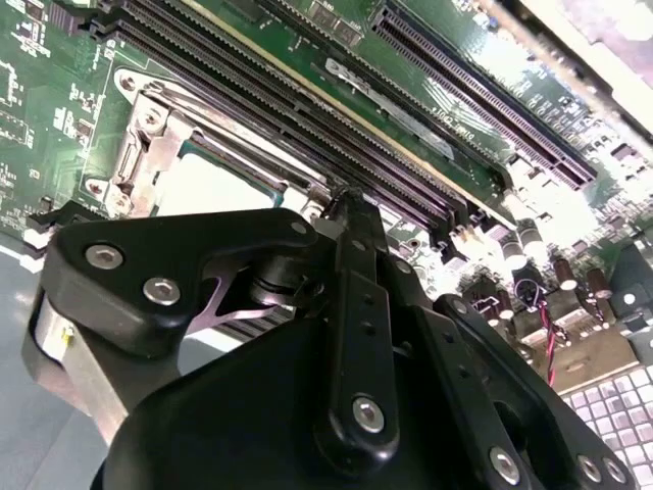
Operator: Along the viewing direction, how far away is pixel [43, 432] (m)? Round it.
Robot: 0.17 m
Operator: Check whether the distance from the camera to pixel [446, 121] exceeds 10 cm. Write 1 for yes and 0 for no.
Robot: 1
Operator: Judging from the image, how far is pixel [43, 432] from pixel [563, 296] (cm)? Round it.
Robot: 23 cm
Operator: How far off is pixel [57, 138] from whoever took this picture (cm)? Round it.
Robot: 16 cm
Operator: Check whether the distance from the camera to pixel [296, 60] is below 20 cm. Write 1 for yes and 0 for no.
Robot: 1
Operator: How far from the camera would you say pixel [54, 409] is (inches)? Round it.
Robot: 7 in
